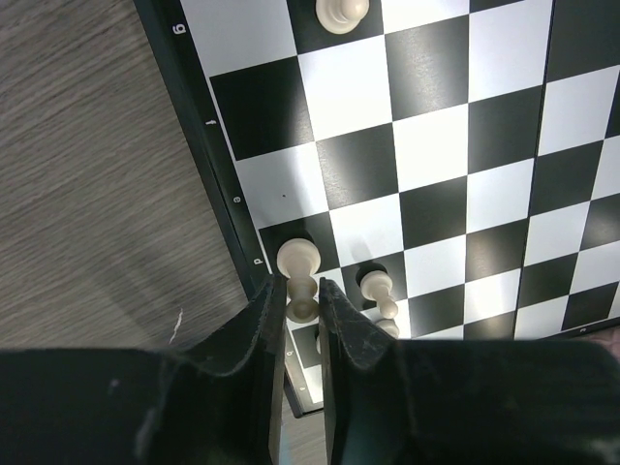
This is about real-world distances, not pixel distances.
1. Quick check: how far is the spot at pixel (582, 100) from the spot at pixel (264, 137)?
Approximately 5.2 in
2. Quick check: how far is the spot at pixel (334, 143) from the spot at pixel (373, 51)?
Approximately 1.4 in
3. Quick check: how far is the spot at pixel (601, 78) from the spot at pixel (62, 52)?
Approximately 8.2 in
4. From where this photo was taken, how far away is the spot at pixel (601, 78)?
Approximately 6.0 in
